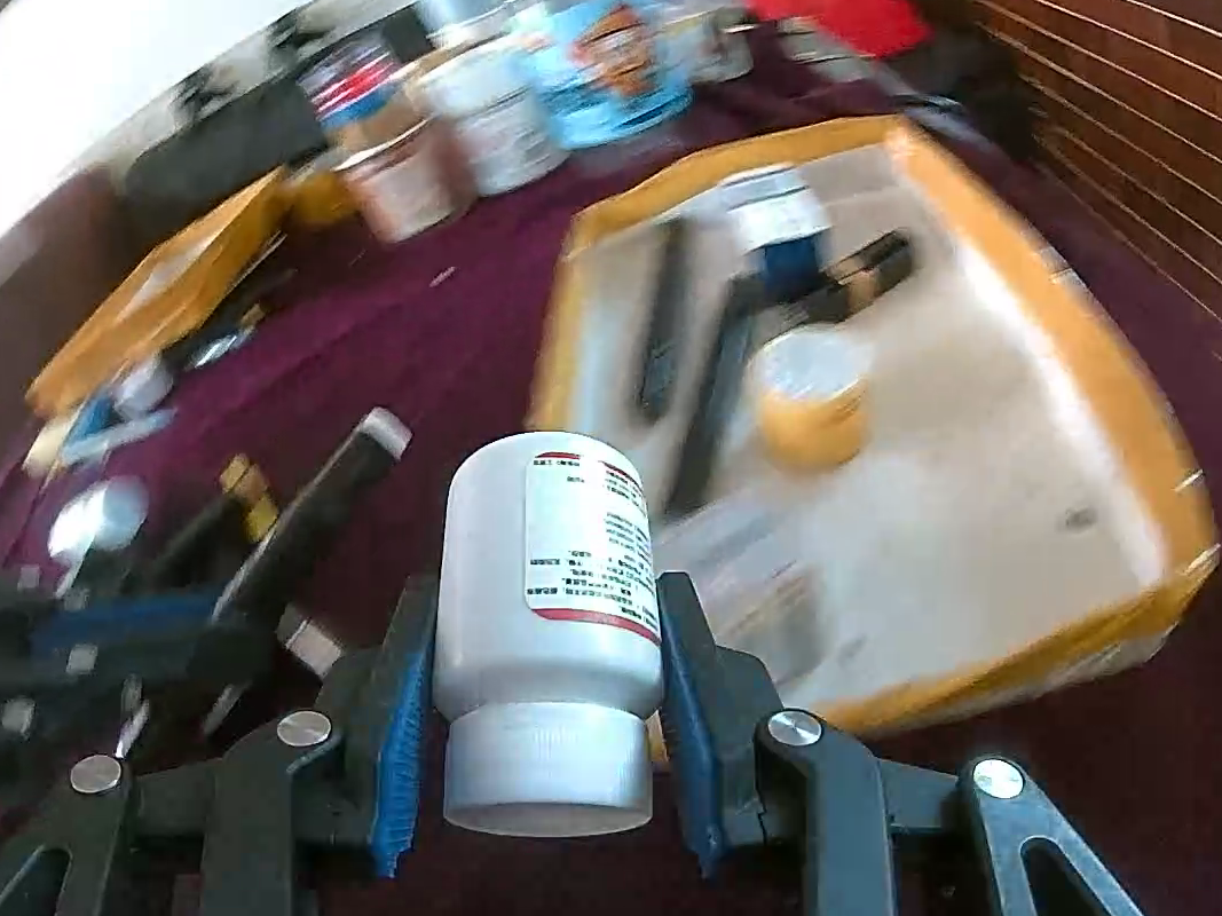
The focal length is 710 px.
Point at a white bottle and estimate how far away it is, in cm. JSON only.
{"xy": [549, 623], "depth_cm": 9.2}
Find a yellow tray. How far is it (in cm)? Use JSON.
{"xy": [1014, 535], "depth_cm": 18.1}
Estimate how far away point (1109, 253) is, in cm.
22.7
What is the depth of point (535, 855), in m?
0.172
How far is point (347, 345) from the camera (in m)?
0.445
